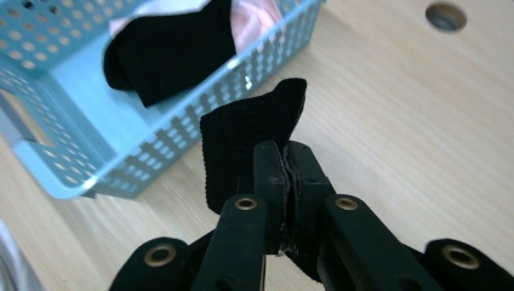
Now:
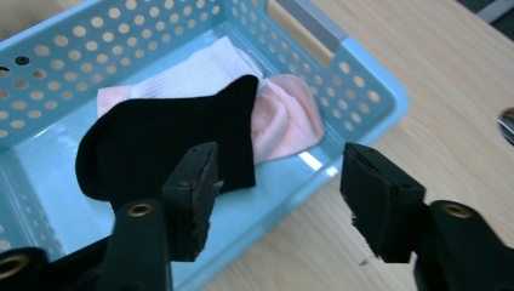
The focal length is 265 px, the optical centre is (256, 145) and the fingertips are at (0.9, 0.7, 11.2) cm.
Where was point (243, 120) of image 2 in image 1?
[224, 21]
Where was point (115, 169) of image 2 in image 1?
[134, 62]
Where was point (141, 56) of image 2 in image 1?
out of view
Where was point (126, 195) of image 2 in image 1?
[146, 81]
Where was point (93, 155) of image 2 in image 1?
[116, 57]
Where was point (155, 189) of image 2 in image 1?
[166, 74]
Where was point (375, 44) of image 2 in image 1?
out of view
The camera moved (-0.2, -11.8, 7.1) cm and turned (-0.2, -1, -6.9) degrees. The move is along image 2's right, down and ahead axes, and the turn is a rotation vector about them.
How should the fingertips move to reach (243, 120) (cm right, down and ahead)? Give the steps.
In image 1: (224, 21)
Lens distortion: small
Without the rotation = (224, 21) rotated by (0.2, 1, 6.9) degrees = (244, 17)
Parallax in y = 17 - 120 = -103 px
Pixels from centre = 17 - 145 = -128 px
Depth = (focal length * move down - pixels from centre * move ahead) / parallax = (265 * (-11.8) - (-128) * 7.1) / (-103) = (-3127 - (-908.8)) / (-103) = -2218.2 / (-103) = 21.5 cm
Right of the camera = (x - centre x) * depth / focal length = (243 - 256) * 21.5 / 265 = -1.1 cm
Down from the camera = (y - centre y) * depth / focal length = (120 - 145) * 21.5 / 265 = -2.0 cm
Offset = (right, down, depth) - fingertips = (-1.1, -2.0, 21.5) - (0.9, 0.7, 11.2) = (-2.0, -2.7, 10.3) cm
Between the fingers? no
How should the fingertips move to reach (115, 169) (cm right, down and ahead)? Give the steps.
In image 1: (134, 62)
Lens distortion: small
Without the rotation = (134, 62) rotated by (0.2, 1, 6.9) degrees = (150, 48)
Parallax in y = 48 - 169 = -121 px
Pixels from centre = 48 - 145 = -97 px
Depth = (focal length * move down - pixels from centre * move ahead) / parallax = (265 * (-11.8) - (-97) * 7.1) / (-121) = (-3127 - (-688.7)) / (-121) = -2438.3 / (-121) = 20.2 cm
Right of the camera = (x - centre x) * depth / focal length = (115 - 256) * 20.2 / 265 = -10.7 cm
Down from the camera = (y - centre y) * depth / focal length = (169 - 145) * 20.2 / 265 = 1.8 cm
Offset = (right, down, depth) - fingertips = (-10.7, 1.8, 20.2) - (0.9, 0.7, 11.2) = (-11.6, 1.1, 9.0) cm
Between the fingers? no
